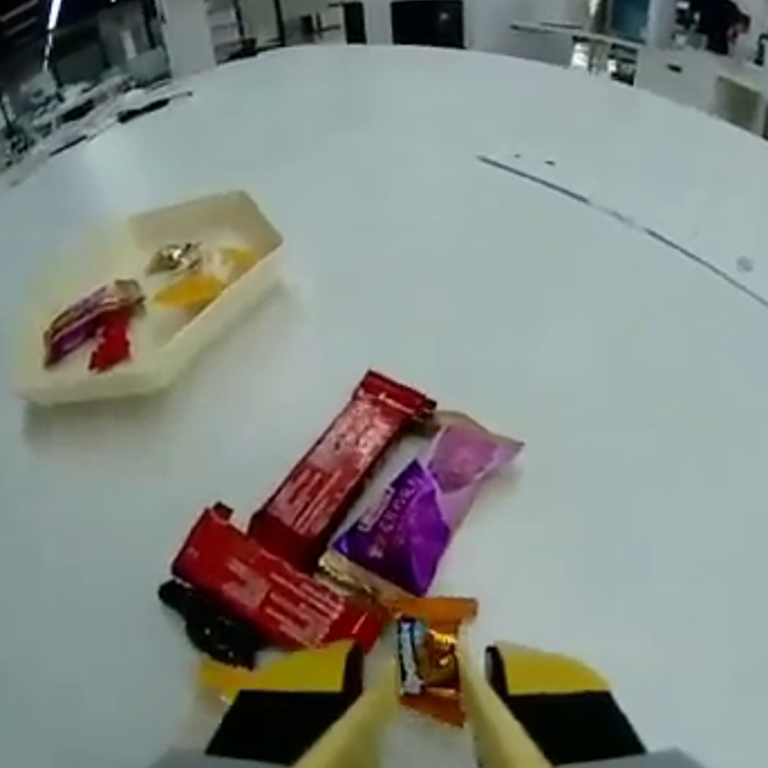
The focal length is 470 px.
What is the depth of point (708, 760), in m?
0.121
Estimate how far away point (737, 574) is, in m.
0.163
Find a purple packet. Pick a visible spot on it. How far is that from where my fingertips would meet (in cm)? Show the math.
Where the fingertips would meet: pixel (469, 633), depth ≈ 12.8 cm
Purple packet: pixel (399, 542), depth ≈ 16.5 cm
Forward = object depth - fingertip depth = 16.5 - 12.8 = 3.7 cm
Right of the fingertips ≈ -2.2 cm
Down from the fingertips ≈ -1.9 cm
Total distance = √(forward² + right² + down²) = √(3.7² + (-2.2)² + (-1.9)²) = 4.7 cm
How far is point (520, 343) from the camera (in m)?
0.241
